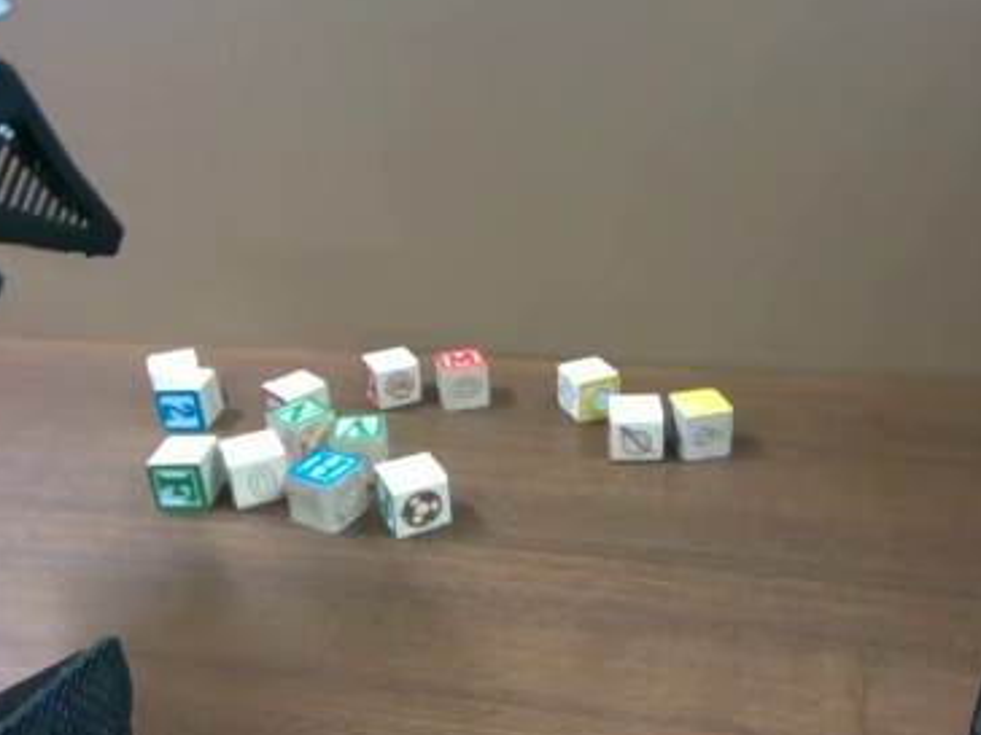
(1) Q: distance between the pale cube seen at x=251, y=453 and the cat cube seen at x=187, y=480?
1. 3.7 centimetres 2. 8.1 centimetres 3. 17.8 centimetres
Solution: 1. 3.7 centimetres
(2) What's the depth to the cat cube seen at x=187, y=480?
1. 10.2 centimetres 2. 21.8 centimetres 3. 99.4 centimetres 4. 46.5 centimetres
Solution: 4. 46.5 centimetres
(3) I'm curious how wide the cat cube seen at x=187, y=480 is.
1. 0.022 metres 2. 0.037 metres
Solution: 2. 0.037 metres
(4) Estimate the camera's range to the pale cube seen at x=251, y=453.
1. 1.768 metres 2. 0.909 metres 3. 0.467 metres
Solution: 3. 0.467 metres
